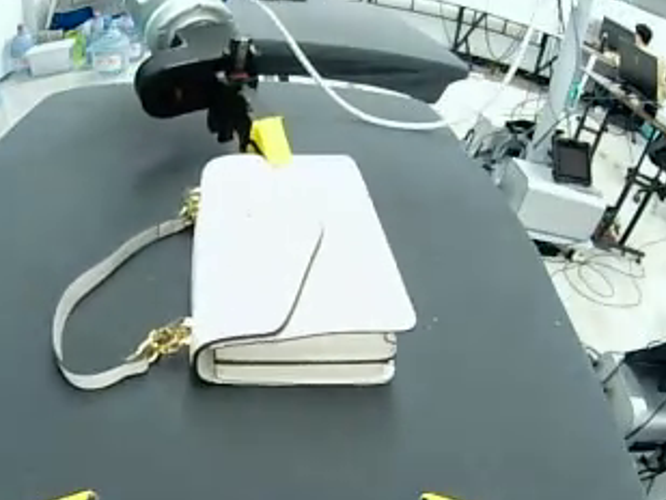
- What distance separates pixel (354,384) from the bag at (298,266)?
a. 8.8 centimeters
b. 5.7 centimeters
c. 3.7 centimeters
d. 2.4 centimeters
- a. 8.8 centimeters
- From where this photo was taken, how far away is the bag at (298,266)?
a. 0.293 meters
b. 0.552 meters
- a. 0.293 meters
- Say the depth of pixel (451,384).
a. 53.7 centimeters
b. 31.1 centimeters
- b. 31.1 centimeters
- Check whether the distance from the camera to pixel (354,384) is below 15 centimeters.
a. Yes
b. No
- b. No
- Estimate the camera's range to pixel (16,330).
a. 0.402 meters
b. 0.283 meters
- b. 0.283 meters
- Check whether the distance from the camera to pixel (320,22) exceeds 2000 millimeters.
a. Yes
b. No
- b. No
